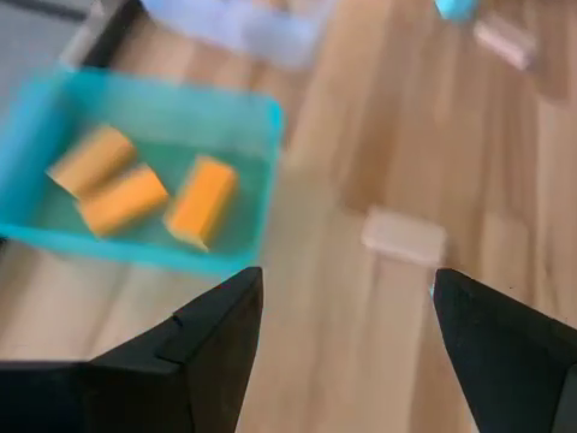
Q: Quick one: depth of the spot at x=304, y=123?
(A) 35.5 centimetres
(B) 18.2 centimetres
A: (A)
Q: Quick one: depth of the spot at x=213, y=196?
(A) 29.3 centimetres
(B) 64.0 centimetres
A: (A)
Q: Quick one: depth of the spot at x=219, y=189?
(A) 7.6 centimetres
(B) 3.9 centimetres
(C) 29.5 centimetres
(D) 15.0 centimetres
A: (C)
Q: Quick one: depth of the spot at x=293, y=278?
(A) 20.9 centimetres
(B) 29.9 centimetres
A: (B)
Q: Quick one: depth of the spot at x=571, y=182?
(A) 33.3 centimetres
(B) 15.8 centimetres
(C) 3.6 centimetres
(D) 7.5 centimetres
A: (A)
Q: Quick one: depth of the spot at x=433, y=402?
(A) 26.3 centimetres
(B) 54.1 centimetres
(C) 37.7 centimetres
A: (A)
